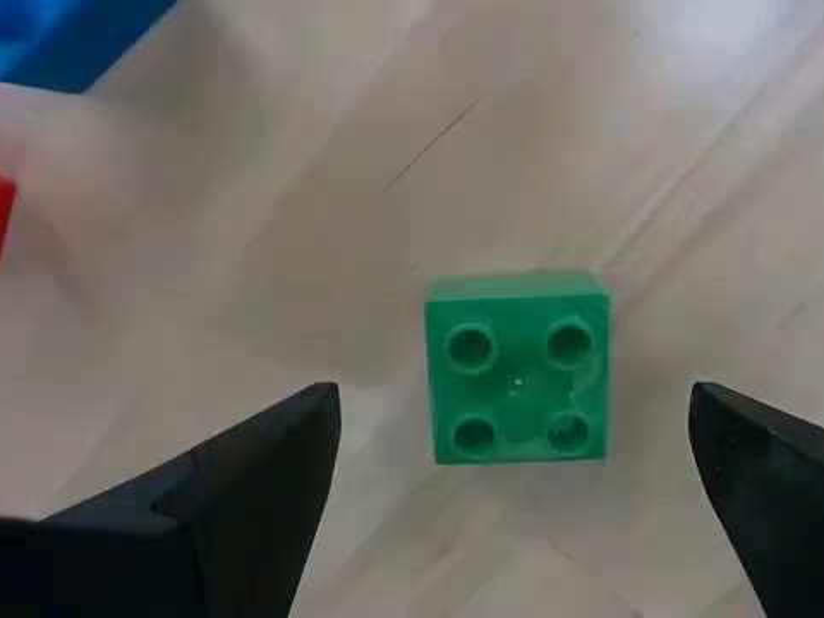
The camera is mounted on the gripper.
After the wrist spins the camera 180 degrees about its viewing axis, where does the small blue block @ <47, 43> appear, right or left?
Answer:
right
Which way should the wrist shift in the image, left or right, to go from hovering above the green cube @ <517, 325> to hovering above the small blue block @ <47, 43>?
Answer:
left
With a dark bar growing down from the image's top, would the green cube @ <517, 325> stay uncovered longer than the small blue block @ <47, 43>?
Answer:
yes
